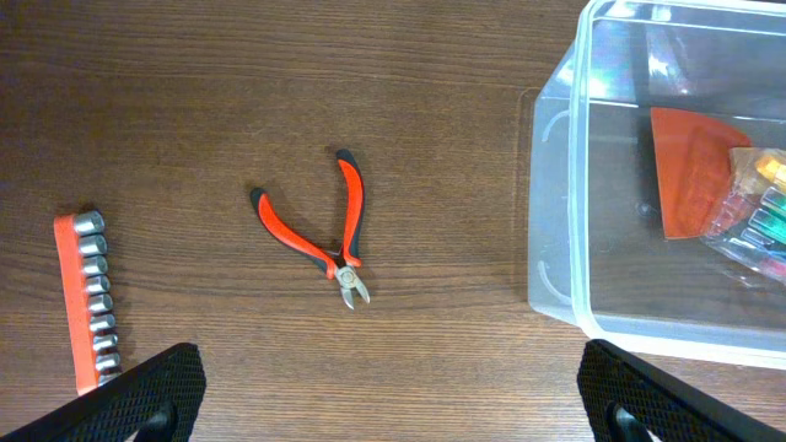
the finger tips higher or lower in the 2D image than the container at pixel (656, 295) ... lower
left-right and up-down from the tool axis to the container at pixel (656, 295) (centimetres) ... right 18.7 / down 9.9
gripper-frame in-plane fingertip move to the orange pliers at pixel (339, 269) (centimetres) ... left 3.7 / down 7.6
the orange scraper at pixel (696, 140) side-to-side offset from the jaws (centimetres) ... right 23.0
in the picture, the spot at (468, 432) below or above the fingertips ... below
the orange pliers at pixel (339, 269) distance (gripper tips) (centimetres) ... 17.9
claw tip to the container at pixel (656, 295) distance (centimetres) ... 26.6
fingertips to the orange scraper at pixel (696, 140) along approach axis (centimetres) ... 22.7
